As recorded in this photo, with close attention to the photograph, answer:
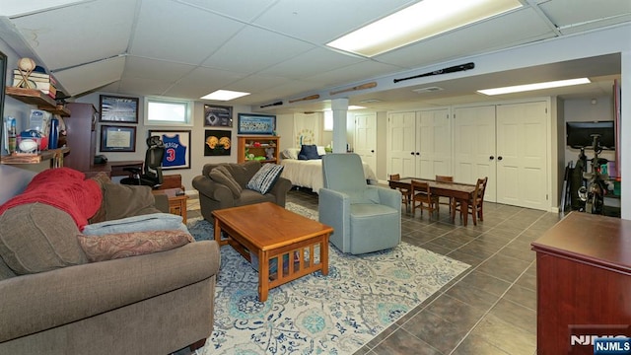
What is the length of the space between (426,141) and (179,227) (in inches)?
256

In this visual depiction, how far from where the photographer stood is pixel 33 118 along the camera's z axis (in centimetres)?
209

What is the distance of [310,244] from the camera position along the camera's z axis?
2.50 meters

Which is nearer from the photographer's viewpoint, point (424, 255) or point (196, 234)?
point (424, 255)

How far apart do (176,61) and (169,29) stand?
3.37ft

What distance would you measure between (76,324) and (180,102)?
5714 mm

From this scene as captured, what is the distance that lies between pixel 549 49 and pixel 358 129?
6.19 m

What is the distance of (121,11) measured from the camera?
1.87 m

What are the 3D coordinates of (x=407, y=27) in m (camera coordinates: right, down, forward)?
(0.78, -1.28, 2.40)

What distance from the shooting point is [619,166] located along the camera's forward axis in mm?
2248

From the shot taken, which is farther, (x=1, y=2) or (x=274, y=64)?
(x=274, y=64)

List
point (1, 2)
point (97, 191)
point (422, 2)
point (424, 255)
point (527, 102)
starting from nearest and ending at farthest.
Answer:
1. point (1, 2)
2. point (422, 2)
3. point (97, 191)
4. point (424, 255)
5. point (527, 102)

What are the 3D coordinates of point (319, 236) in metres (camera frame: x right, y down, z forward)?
(0.04, 0.53, 2.55)

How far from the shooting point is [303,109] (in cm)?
655

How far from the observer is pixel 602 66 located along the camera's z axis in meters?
2.64

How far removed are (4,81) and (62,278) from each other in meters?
1.18

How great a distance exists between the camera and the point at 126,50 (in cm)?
278

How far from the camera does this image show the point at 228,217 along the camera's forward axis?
2.96 m

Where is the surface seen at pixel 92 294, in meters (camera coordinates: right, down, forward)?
(-0.99, 0.52, 1.25)

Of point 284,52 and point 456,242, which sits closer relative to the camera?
point 284,52

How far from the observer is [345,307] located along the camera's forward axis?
2.13 metres

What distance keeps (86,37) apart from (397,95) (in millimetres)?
3789

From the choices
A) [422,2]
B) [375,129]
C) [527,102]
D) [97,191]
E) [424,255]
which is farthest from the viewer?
[375,129]
